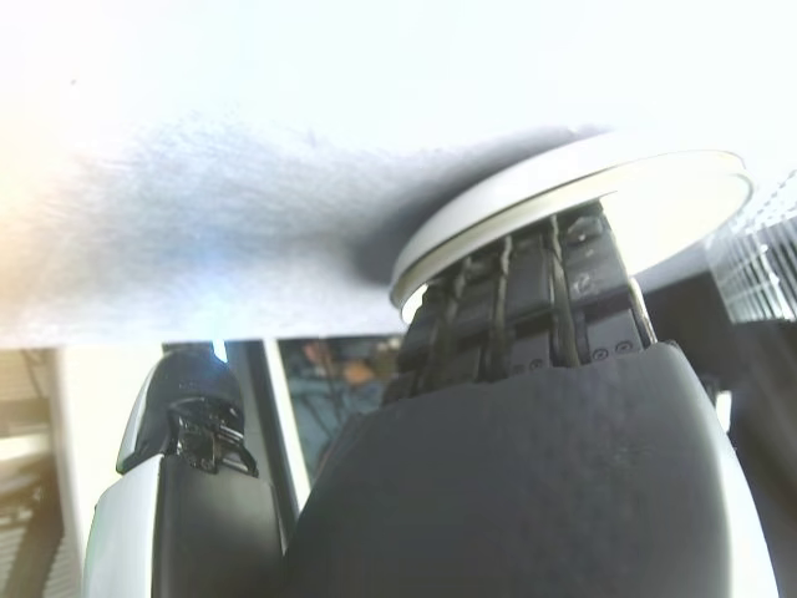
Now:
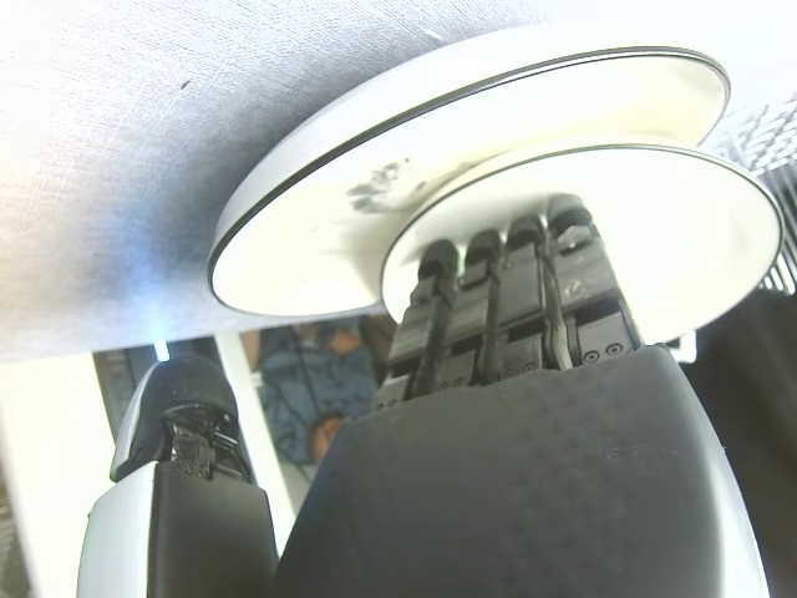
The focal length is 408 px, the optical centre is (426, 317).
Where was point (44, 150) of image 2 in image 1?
[359, 178]
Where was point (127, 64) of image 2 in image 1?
[437, 134]
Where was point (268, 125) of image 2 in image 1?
[476, 172]
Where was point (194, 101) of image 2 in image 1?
[451, 156]
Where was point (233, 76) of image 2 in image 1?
[479, 143]
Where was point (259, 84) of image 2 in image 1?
[489, 148]
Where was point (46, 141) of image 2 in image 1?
[365, 173]
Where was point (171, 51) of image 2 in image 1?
[461, 129]
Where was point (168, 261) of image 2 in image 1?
[351, 262]
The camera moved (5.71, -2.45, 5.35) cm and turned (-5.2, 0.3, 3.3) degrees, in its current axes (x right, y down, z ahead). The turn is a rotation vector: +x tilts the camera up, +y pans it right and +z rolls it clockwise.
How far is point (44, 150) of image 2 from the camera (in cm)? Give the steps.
In image 1: (359, 178)
Lens distortion: too large to triangulate
Estimated depth ≈ 8.9 cm
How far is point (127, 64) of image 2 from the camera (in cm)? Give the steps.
In image 1: (437, 134)
Lens distortion: small
Without the rotation = (437, 134) rotated by (5.2, -0.3, -3.3) degrees = (423, 87)
Shift in x = 423 - 127 = 296 px
Pixels from centre = 423 - 426 = -3 px
Depth = (focal length * move right - pixels from centre * move ahead) / shift = (408 * 5.71 - (-3) * 5.35) / 296 = (2329.68 - (-16.05)) / 296 = 2345.73 / 296 = 7.9 cm
